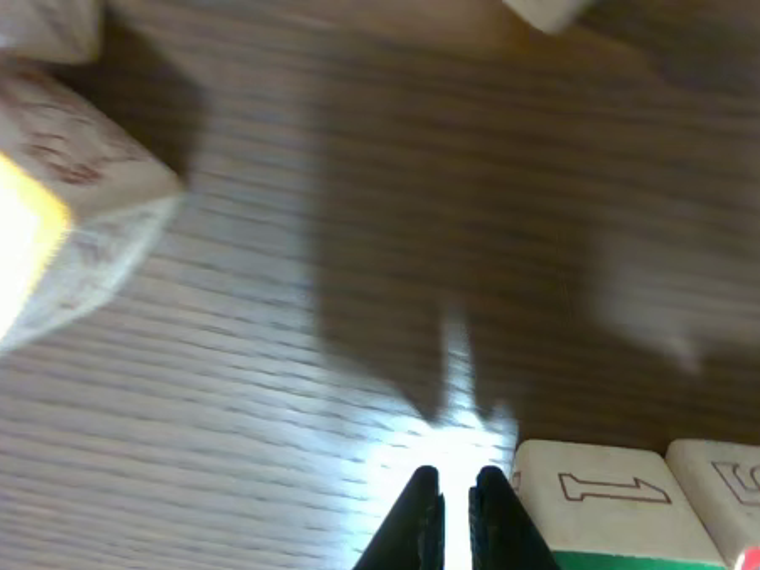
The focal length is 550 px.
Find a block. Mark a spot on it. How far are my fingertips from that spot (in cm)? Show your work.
Where the fingertips would meet: pixel (446, 497), depth ~ 9.5 cm
Block: pixel (46, 199), depth ~ 6.6 cm
Ahead = object depth - fingertip depth = 6.6 - 9.5 = -2.9 cm
Right of the fingertips ~ -4.9 cm
Down from the fingertips ~ -4.6 cm
Total distance = sqrt(ahead**2 + right**2 + down**2) = sqrt((-2.9)**2 + (-4.9)**2 + (-4.6)**2) = 7.3 cm
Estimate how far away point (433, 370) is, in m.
0.105
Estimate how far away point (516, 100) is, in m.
0.090
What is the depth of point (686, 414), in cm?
10.7
